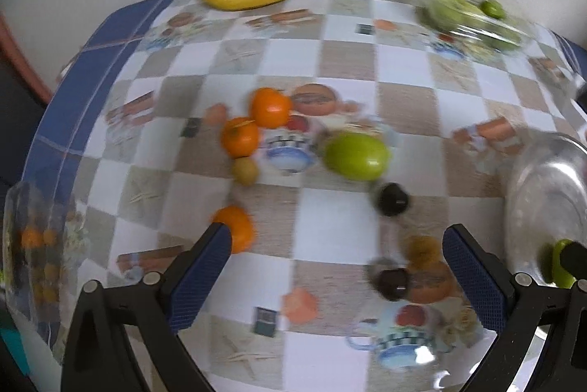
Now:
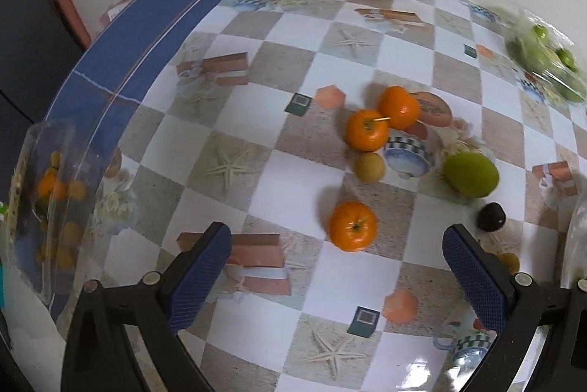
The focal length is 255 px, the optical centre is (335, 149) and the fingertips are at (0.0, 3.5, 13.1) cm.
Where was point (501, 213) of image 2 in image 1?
[399, 192]
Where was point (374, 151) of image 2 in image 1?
[249, 155]
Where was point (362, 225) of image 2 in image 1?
[239, 227]
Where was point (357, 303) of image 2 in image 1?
[254, 303]
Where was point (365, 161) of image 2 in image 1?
[236, 167]
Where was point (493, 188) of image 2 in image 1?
[386, 167]
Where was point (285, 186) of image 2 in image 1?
[183, 202]
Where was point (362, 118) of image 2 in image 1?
[229, 127]
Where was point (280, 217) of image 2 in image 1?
[181, 230]
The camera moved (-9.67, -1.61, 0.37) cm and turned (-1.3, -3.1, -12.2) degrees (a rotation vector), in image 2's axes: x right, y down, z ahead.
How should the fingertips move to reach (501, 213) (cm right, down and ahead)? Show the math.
Match in image 1: (399, 192)
Lens distortion: too large to triangulate
Estimated depth: about 19.0 cm
Right of the camera: about 15.1 cm
Down from the camera: about 5.8 cm
Offset = (right, down, depth) - fingertips = (15.1, 5.8, 19.0) - (0.0, 3.5, 13.1) = (15.1, 2.3, 5.9) cm
Would the fingertips close on that exact spot? no
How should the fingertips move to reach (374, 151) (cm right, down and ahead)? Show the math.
Match in image 1: (249, 155)
Lens distortion: small
With the camera's turn undone = (249, 155) rotated by (1.3, 3.1, 12.2) degrees = (265, 133)
Disparity in x = 265 - 374 = -109 px
Pixels from centre = 265 - 335 = -70 px
Depth = (focal length * move right - pixels from centre * move ahead) / disparity = (255 * (-9.67) - (-70) * 0.37) / (-109) = (-2465.85 - (-25.9)) / (-109) = -2439.95 / (-109) = 22.4 cm
Right of the camera = (x - centre x) * depth / focal length = (374 - 335) * 22.4 / 255 = 3.4 cm
Down from the camera = (y - centre y) * depth / focal length = (151 - 149) * 22.4 / 255 = 0.2 cm
Offset = (right, down, depth) - fingertips = (3.4, 0.2, 22.4) - (0.0, 3.5, 13.1) = (3.4, -3.3, 9.3) cm
Would the fingertips close on that exact spot? no
